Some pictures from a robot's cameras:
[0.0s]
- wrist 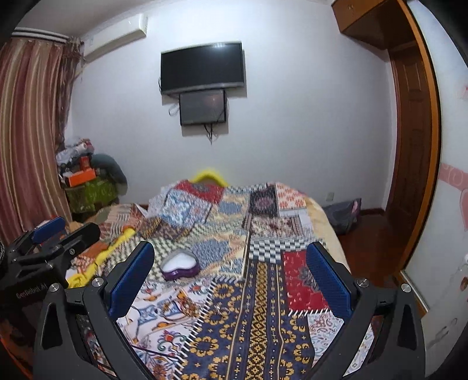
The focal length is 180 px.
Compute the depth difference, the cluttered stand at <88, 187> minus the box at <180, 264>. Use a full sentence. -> Relative to the box at <180, 264>, the cluttered stand at <88, 187> is further back by 84.1 centimetres.
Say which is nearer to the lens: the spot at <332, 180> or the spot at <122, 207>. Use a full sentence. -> Of the spot at <332, 180> and the spot at <122, 207>, nearest the camera position is the spot at <122, 207>.
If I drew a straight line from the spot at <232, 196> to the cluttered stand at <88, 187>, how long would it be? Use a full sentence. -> The segment joining the spot at <232, 196> and the cluttered stand at <88, 187> has a length of 131.3 centimetres.
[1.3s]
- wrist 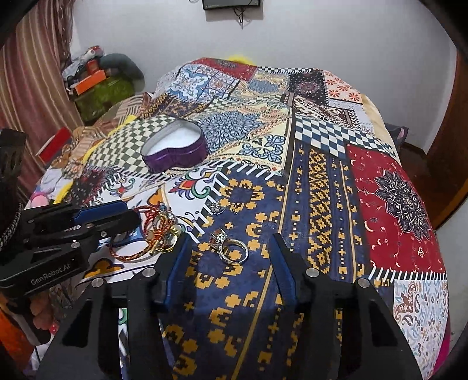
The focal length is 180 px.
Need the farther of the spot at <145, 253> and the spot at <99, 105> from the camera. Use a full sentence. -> Between the spot at <99, 105> and the spot at <145, 253>, the one that lies farther from the camera is the spot at <99, 105>.
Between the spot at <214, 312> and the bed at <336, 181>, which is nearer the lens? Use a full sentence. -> Between the spot at <214, 312> and the bed at <336, 181>, the nearer to the camera turns out to be the spot at <214, 312>.
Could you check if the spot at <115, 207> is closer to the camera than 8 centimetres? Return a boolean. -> false
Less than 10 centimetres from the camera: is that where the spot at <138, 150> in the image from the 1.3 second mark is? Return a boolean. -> false
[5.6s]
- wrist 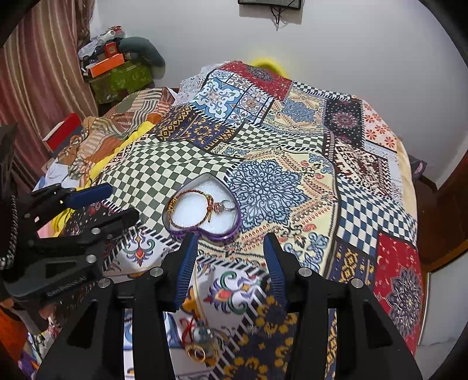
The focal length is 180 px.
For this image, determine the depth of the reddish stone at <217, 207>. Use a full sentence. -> In this image, the depth of the reddish stone at <217, 207> is roughly 23.2 centimetres.
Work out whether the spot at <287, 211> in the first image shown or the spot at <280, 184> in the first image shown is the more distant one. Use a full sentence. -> When the spot at <287, 211> in the first image shown and the spot at <280, 184> in the first image shown are compared by camera distance, the farther is the spot at <280, 184> in the first image shown.
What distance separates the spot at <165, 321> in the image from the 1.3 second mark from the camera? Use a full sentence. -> The distance from the camera to the spot at <165, 321> in the image from the 1.3 second mark is 8.2 centimetres.
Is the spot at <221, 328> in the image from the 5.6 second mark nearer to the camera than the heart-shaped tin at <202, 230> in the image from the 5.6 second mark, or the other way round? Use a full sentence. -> Looking at the heart-shaped tin at <202, 230> in the image from the 5.6 second mark and the spot at <221, 328> in the image from the 5.6 second mark, the camera sits closer to the spot at <221, 328> in the image from the 5.6 second mark.
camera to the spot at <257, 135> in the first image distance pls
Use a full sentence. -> The estimated depth of the spot at <257, 135> in the first image from the camera is 148.2 centimetres.
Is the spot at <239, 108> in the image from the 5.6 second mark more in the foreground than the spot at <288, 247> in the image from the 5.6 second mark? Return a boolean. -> false
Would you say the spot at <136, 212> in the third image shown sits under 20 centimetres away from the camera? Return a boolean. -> true
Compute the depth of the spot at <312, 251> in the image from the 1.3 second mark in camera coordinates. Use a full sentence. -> Relative to the camera, the spot at <312, 251> in the image from the 1.3 second mark sits at a depth of 11.5 centimetres.
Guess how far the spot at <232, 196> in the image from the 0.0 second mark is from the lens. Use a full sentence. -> The spot at <232, 196> in the image from the 0.0 second mark sits 95.3 centimetres from the camera.
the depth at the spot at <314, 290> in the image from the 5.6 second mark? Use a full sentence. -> Measured from the camera, the spot at <314, 290> in the image from the 5.6 second mark is 6.1 centimetres away.
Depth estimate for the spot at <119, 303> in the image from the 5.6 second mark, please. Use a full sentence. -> From where the picture was taken, the spot at <119, 303> in the image from the 5.6 second mark is about 5.4 centimetres away.
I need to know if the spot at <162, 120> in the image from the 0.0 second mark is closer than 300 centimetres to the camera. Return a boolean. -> true
